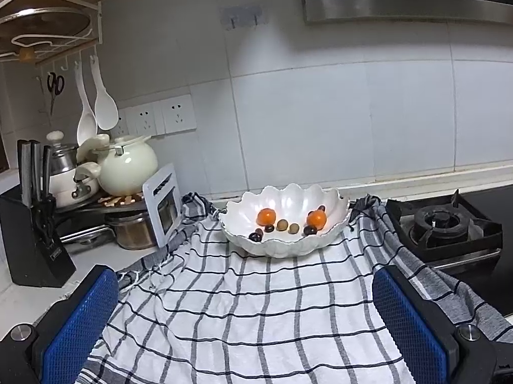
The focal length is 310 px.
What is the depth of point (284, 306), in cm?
46.3
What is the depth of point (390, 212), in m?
0.585
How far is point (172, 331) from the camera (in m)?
0.430
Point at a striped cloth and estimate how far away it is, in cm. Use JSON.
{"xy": [230, 347], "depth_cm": 39.3}
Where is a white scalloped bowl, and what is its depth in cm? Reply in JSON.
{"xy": [292, 203], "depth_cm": 76.8}
